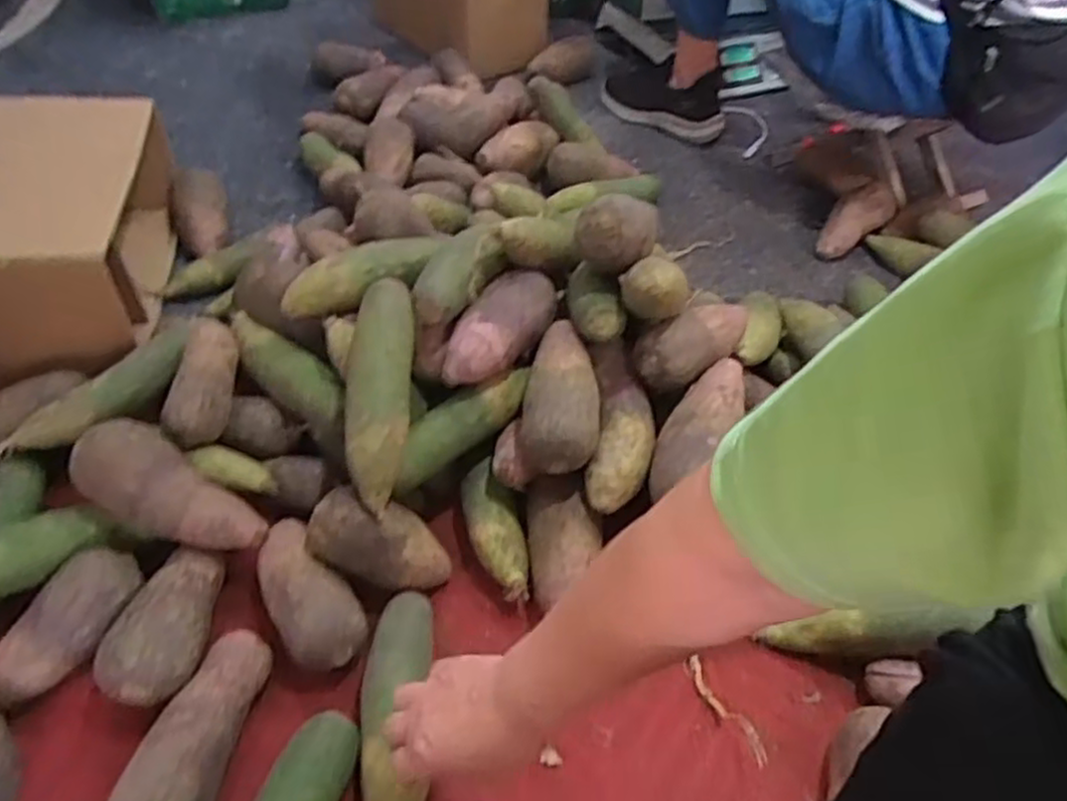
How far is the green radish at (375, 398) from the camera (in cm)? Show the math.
Edges: (387, 278), (376, 517)
True size ≈ 21.2 cm
Size in pixels = √((387 - 376)² + (517 - 278)²) = 239 px
Focal length ≈ 750 px
Distance = focal length · true size / size in pixels = 750 · 21.2 / 239 = 66.5 cm
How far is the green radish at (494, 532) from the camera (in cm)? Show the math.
Edges: (481, 460), (523, 608)
True size ≈ 14.8 cm
Size in pixels = √((523 - 481)² + (608 - 460)²) = 154 px
Distance = focal length · true size / size in pixels = 750 · 14.8 / 154 = 72.1 cm
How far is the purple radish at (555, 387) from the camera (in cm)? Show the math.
Edges: (568, 320), (547, 474)
True size ≈ 14.9 cm
Size in pixels = √((568 - 547)² + (474 - 320)²) = 155 px
Distance = focal length · true size / size in pixels = 750 · 14.9 / 155 = 72.1 cm
